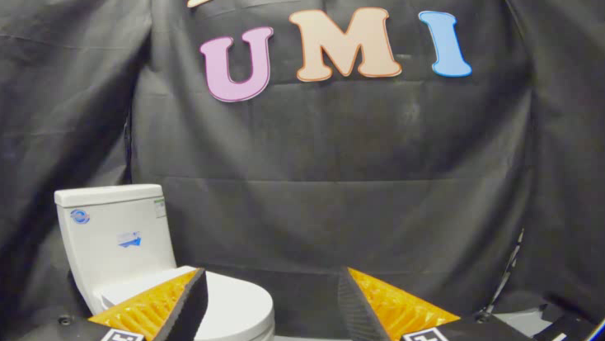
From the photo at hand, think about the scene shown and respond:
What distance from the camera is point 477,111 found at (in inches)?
28.99

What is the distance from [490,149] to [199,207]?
1.06 m

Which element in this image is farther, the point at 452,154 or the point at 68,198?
the point at 452,154

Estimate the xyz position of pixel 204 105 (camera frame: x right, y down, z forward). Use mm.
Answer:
(-360, -277, 923)

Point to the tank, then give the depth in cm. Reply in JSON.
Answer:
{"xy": [114, 237], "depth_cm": 61.0}

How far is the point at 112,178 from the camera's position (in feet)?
2.79

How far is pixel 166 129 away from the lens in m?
0.94

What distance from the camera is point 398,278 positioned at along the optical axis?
2.680 feet

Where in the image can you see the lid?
(233, 311)

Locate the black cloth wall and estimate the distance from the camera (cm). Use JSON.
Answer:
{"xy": [364, 191], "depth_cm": 83.4}

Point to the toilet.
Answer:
(159, 275)

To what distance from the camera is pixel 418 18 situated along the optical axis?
73.6cm

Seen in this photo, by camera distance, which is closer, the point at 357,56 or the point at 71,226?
the point at 71,226

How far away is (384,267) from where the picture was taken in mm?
828

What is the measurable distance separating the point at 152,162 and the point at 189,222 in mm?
310

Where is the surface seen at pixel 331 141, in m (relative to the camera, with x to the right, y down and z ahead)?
(0.093, -0.104, 0.841)

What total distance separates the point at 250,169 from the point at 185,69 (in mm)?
529

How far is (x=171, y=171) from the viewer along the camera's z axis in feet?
3.13

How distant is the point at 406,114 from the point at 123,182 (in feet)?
3.49

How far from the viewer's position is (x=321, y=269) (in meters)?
0.87

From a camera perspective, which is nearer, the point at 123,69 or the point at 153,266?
the point at 153,266
